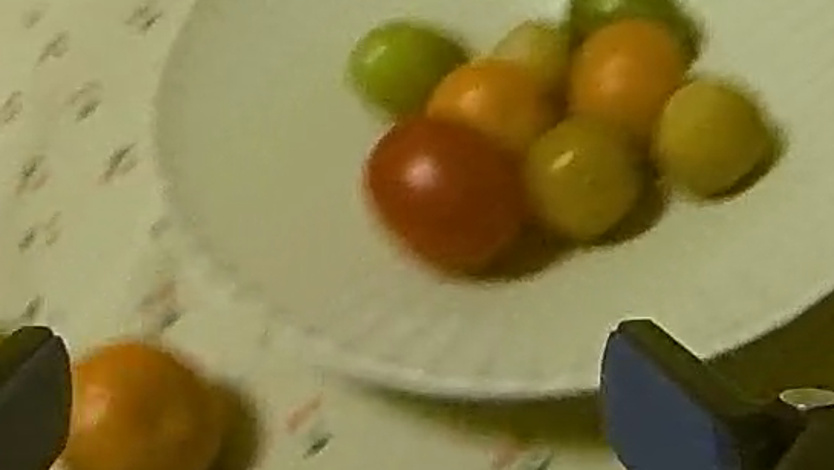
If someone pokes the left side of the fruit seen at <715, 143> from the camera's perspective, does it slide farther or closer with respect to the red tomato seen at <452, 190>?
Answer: farther
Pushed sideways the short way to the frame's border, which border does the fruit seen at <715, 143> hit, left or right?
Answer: right
